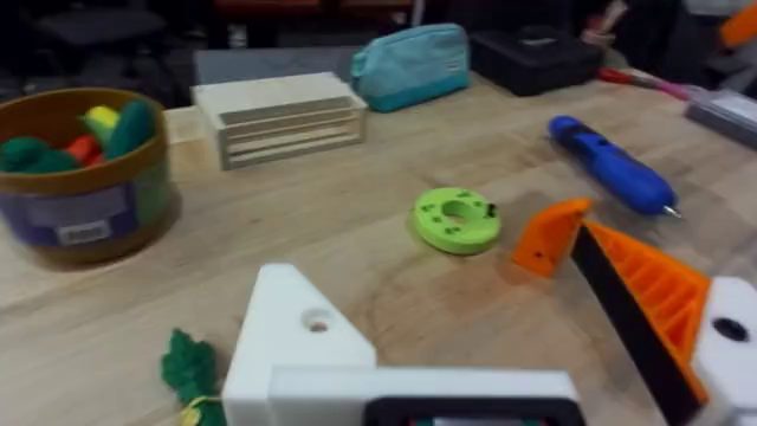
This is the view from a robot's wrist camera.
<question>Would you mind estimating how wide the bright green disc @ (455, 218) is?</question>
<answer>Roughly 0.088 metres.</answer>
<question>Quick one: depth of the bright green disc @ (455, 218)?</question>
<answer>Roughly 0.459 metres.</answer>
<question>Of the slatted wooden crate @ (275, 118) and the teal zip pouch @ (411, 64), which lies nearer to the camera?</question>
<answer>The slatted wooden crate.</answer>
